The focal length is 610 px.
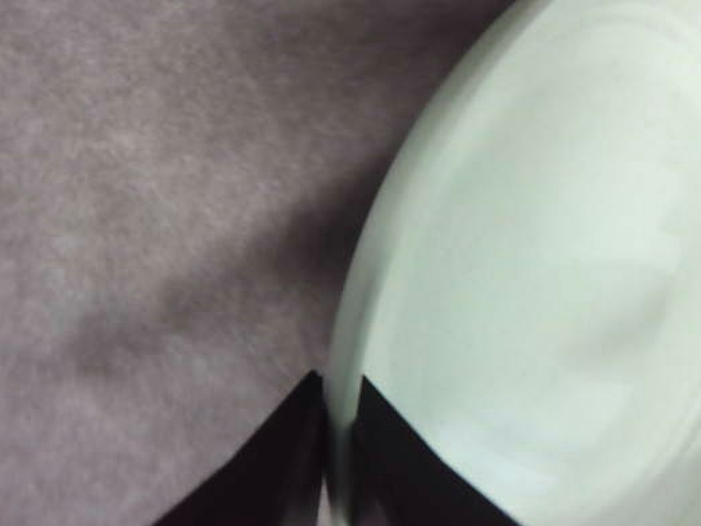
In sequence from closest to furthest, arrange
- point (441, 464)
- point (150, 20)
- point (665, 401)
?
point (441, 464) < point (150, 20) < point (665, 401)

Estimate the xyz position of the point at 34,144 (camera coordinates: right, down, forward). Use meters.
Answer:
(-0.073, -0.028, 0.139)

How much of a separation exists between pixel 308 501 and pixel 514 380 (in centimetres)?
8.5

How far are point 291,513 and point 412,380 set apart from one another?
6.7 centimetres

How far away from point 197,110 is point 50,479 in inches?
4.19

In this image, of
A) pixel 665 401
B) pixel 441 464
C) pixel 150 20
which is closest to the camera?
pixel 441 464

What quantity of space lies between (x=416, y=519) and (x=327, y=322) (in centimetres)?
10.7

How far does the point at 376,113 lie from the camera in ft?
0.545

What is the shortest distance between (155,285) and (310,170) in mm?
51

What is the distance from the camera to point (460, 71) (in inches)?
4.05

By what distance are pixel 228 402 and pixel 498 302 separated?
82 mm

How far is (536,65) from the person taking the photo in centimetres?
13.3

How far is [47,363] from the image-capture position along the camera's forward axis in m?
0.155

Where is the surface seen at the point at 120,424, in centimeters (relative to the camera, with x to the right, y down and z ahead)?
(-6.3, 4.4, 16.7)

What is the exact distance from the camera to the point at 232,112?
0.499 ft

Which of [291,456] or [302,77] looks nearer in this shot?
[291,456]

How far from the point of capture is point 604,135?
0.504 feet

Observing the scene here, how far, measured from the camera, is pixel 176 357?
0.547 ft

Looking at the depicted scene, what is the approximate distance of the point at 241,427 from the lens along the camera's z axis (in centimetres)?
18.0

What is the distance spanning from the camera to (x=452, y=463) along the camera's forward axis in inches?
6.09

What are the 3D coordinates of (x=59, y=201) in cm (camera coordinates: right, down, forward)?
(-7.0, -1.5, 14.5)

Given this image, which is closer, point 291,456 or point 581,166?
point 291,456

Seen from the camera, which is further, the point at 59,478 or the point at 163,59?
the point at 59,478
